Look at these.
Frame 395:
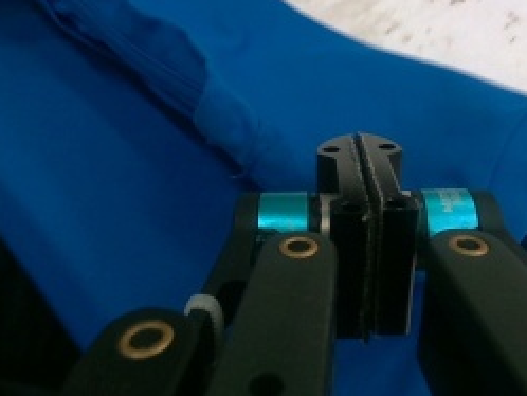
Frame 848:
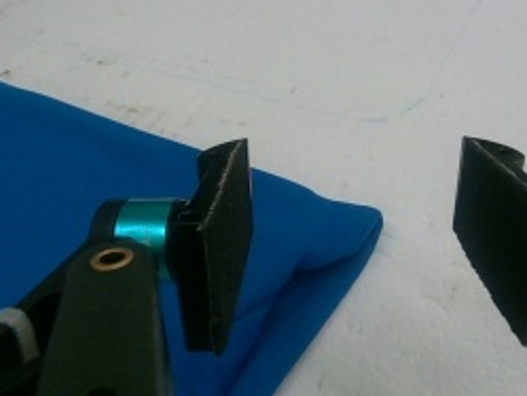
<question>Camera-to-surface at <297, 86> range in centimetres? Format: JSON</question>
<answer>{"value_cm": 28}</answer>
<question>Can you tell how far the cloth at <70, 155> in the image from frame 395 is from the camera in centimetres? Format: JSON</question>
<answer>{"value_cm": 19}</answer>
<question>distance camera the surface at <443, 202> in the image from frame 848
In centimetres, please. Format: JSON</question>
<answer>{"value_cm": 20}</answer>
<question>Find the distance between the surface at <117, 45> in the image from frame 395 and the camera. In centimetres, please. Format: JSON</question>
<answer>{"value_cm": 20}</answer>
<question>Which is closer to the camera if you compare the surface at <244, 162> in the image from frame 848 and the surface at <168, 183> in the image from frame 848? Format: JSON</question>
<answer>{"value": "surface at <244, 162> in the image from frame 848"}</answer>
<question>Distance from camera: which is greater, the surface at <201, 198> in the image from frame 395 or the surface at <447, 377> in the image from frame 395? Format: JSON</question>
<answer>{"value": "surface at <201, 198> in the image from frame 395"}</answer>
